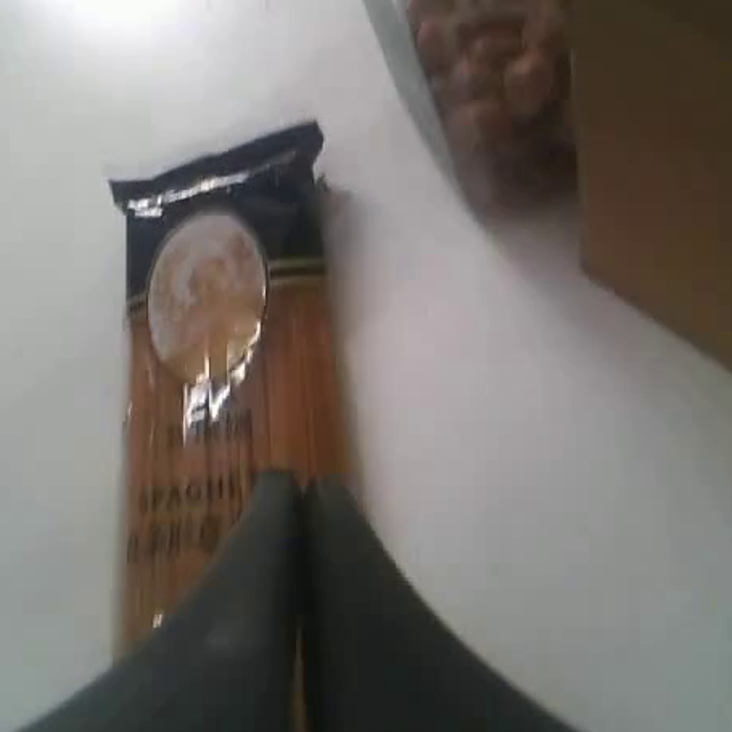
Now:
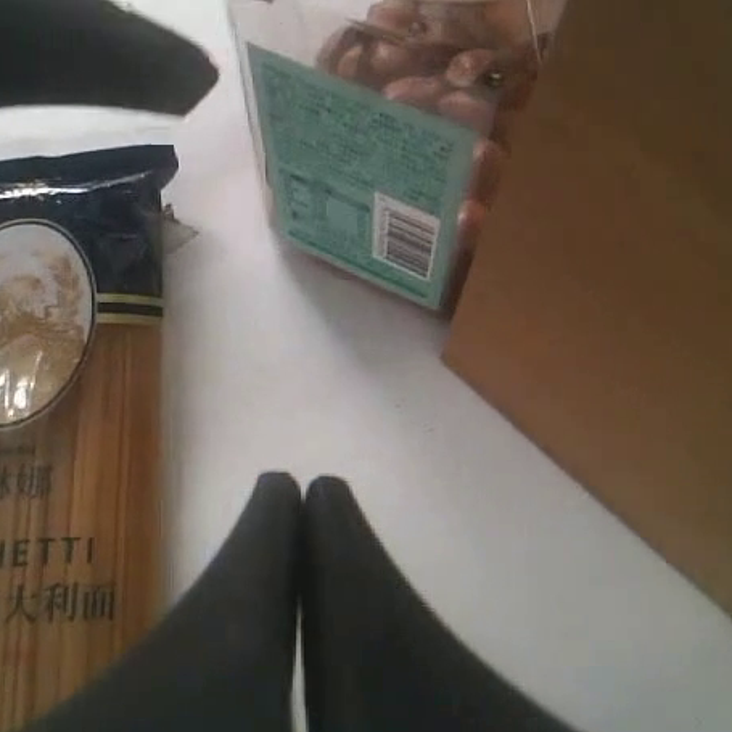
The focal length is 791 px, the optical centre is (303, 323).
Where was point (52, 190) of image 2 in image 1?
[222, 182]
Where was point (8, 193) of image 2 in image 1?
[189, 191]
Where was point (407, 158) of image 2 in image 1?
moved
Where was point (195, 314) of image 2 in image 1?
[358, 268]
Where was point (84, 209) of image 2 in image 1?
[249, 193]
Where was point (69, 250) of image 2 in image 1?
[242, 229]
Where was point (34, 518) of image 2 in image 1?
[242, 454]
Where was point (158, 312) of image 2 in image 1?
[321, 269]
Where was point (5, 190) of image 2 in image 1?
[186, 189]
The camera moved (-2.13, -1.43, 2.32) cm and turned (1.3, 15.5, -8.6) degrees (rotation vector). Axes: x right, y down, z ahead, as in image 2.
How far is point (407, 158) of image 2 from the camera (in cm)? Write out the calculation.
Match in image 1: it moved, so can't triangulate
Depth by eye: about 20.0 cm
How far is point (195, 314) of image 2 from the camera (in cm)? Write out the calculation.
Match in image 1: (358, 268)
Lens distortion: small
With the camera's turn undone = (358, 268) rotated by (-1.3, -15.5, 8.6) degrees = (149, 278)
Parallax in x = 149 - 195 = -46 px
Pixels from centre = 149 - 303 = -154 px
Depth = (focal length * move right - pixels from centre * move ahead) / parallax = (791 * (-2.13) - (-154) * 2.32) / (-46) = (-1684.83 - (-357.28)) / (-46) = -1327.55 / (-46) = 28.9 cm
